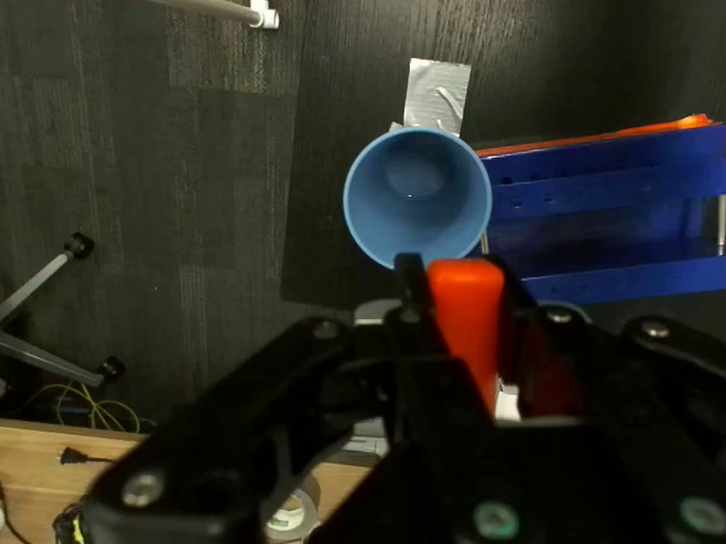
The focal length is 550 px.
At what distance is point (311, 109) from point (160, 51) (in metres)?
1.133

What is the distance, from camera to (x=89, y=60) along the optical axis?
1.424 meters

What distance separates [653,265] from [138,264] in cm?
150.1

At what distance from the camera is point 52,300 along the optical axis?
1702 mm

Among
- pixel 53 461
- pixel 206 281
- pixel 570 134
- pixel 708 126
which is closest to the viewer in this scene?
pixel 708 126

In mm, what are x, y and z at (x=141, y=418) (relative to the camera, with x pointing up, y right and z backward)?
(-482, -725, -1819)

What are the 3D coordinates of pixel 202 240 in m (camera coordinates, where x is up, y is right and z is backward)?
(0.089, -0.457, -1.570)

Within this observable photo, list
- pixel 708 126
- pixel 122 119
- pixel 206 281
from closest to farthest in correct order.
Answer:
pixel 708 126 < pixel 122 119 < pixel 206 281

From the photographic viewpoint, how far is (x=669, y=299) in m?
0.476

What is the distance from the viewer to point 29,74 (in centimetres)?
145.8

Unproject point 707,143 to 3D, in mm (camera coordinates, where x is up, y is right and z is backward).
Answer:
(93, 249, -397)

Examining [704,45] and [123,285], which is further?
[123,285]

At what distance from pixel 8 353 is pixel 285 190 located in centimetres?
96.0

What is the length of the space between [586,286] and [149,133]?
1352 millimetres

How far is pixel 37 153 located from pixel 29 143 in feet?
0.104

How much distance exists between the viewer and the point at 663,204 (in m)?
0.441

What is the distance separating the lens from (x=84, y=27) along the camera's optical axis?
1.397 m

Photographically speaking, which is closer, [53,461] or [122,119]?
[53,461]

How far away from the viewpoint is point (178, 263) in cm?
160.5

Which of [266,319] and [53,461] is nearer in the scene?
[53,461]

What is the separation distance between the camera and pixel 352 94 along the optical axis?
0.448 metres

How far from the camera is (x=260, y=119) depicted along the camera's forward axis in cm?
142.6

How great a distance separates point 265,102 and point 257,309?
58.9cm
